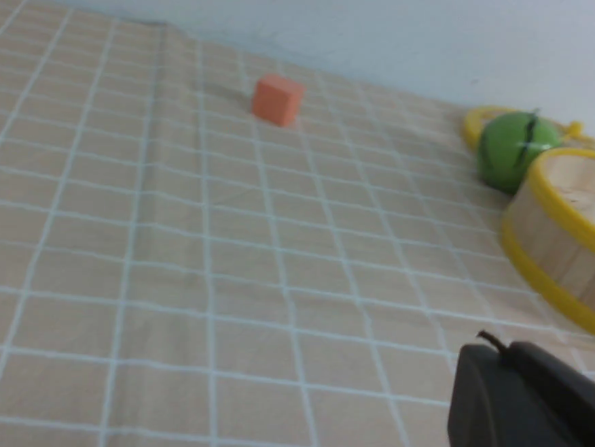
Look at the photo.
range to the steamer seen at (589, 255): 43 centimetres
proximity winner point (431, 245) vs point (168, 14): Point (431, 245)
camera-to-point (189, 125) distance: 53 centimetres
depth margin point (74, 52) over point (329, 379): 25 centimetres
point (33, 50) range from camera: 56 centimetres
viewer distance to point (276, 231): 43 centimetres
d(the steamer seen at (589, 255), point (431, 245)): 11 centimetres
